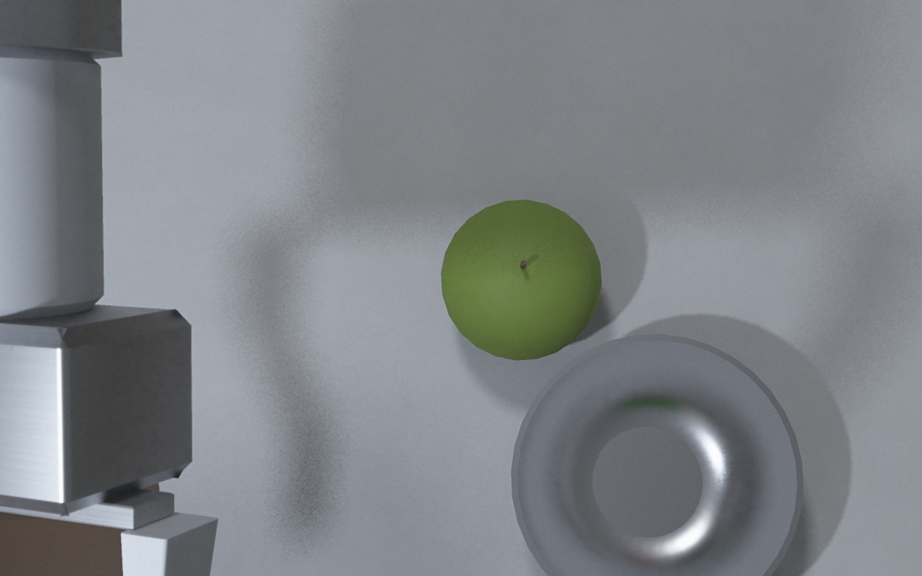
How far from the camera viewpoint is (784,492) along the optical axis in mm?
696

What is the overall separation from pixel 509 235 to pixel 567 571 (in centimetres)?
16.0

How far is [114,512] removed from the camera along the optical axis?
14.45 inches

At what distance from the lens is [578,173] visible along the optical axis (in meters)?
0.758

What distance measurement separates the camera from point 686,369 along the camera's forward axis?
2.347 ft

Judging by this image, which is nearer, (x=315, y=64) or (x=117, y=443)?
(x=117, y=443)

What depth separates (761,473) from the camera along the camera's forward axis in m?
0.711

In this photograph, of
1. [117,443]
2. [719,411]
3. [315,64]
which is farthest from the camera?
[315,64]

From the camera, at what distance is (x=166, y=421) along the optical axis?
1.263 ft

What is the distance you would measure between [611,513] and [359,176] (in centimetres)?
21.1

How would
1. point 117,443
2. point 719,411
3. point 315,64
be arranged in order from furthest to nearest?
point 315,64 > point 719,411 > point 117,443

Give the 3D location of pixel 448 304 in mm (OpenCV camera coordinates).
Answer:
(-6, 8, 703)

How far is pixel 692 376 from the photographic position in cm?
71.8

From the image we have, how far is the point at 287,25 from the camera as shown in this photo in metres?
0.774

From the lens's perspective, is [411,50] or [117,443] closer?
[117,443]

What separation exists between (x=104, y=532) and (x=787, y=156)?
0.390 m

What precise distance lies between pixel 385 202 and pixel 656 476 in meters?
0.193

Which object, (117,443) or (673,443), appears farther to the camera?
(673,443)

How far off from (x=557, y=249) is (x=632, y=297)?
80mm

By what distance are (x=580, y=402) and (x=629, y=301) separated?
0.201ft

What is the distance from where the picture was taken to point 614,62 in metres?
0.767

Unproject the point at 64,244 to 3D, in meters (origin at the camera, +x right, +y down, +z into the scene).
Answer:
(-0.099, -0.011, 0.373)

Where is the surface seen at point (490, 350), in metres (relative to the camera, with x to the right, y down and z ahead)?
(0.014, 0.029, 0.702)
